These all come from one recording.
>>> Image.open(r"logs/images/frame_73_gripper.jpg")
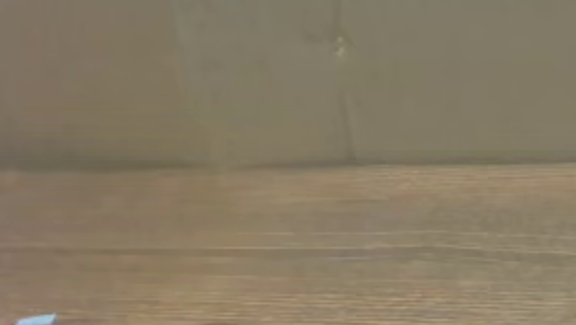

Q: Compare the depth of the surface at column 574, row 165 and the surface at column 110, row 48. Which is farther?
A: surface at column 110, row 48
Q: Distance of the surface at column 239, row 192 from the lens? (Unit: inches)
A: 25.6
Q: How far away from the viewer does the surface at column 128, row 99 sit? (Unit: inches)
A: 28.2
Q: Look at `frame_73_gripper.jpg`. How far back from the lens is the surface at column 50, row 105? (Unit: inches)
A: 29.6
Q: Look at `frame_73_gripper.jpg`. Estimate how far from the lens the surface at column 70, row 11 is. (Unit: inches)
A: 27.2
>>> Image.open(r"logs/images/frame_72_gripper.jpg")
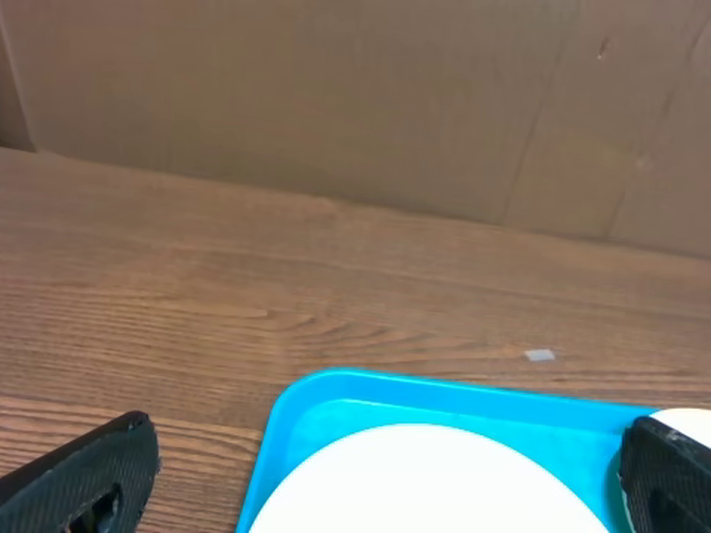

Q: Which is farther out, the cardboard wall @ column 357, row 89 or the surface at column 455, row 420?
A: cardboard wall @ column 357, row 89
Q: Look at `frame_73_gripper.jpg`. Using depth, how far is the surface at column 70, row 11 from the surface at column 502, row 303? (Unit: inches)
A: 19.5
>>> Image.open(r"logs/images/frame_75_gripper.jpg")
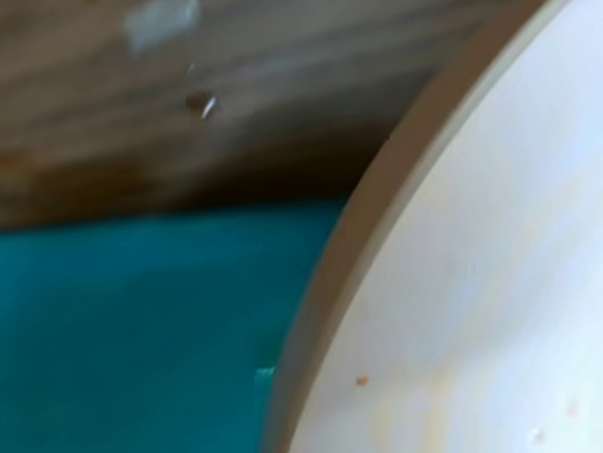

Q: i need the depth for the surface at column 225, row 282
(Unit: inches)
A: 9.6
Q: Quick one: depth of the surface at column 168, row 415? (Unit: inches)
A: 9.6
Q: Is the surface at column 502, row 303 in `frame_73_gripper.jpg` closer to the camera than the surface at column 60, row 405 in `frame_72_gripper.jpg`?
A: No
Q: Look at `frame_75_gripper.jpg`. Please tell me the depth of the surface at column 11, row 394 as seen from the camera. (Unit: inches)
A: 9.3
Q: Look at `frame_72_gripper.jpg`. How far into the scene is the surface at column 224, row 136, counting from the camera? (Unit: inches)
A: 23.0
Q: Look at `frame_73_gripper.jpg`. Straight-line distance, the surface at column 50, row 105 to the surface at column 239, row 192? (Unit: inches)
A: 9.4
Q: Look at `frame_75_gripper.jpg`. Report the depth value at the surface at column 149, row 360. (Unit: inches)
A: 9.5
